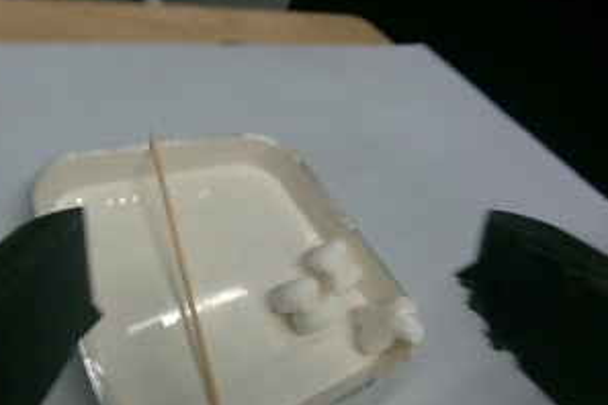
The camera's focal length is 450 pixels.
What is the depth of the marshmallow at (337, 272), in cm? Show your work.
Physical span ≈ 2.6 cm
Edge pixels: (319, 245), (349, 289)
Apparent span = sqrt((349 - 319)^2 + (289 - 245)^2) = 53 px
Distance = focal length * physical span / apparent span = 450 * 2.6 / 53 = 22.1 cm
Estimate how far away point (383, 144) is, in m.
0.345
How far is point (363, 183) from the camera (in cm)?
30.4
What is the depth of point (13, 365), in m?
0.064
